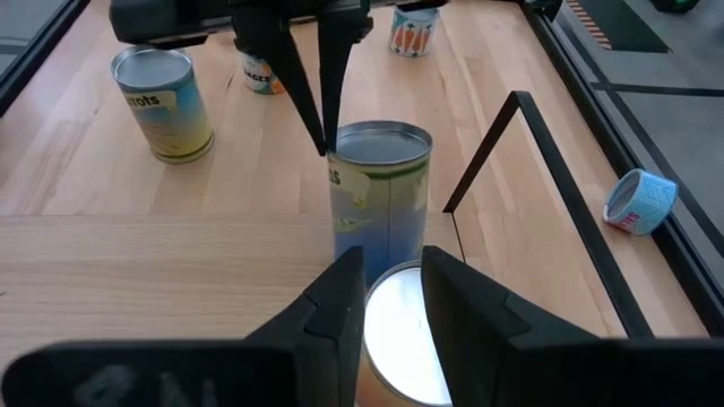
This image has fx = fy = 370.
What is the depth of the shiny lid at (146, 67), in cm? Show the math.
True size ≈ 6.5 cm
Edge pixels: (112, 64), (189, 72)
Apparent size = √((189 - 112)² + (72 - 64)²) = 77 px
Depth = focal length · true size / apparent size = 370 · 6.5 / 77 = 31.2 cm
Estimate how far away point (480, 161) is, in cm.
27.8
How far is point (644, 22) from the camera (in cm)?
257.1
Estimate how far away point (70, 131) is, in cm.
39.7
